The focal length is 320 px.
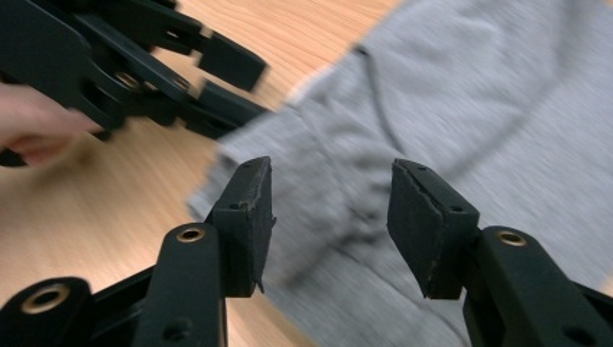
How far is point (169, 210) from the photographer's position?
0.187 metres

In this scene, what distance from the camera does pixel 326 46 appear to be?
0.267 meters

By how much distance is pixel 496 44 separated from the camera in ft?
0.764

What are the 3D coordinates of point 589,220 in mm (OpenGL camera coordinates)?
(154, -26, -170)

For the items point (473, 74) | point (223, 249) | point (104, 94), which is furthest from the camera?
point (473, 74)

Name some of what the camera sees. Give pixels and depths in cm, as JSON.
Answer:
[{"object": "cloth", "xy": [463, 109], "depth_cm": 20.8}]

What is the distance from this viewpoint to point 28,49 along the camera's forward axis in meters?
0.109

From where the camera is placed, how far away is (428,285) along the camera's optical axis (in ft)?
0.262

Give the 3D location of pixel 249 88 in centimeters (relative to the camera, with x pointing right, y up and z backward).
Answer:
(-3.8, 5.7, -21.1)

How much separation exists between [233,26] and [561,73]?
273 millimetres

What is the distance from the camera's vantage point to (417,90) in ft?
0.695

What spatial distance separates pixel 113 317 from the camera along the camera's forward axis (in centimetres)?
6.3

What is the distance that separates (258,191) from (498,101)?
20.2 cm

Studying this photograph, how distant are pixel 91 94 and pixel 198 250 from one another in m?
0.092

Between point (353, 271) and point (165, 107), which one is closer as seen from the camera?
point (165, 107)

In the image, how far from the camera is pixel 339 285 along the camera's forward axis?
15.9 cm

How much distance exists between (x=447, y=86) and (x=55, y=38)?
21.3 centimetres

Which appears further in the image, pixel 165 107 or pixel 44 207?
pixel 44 207
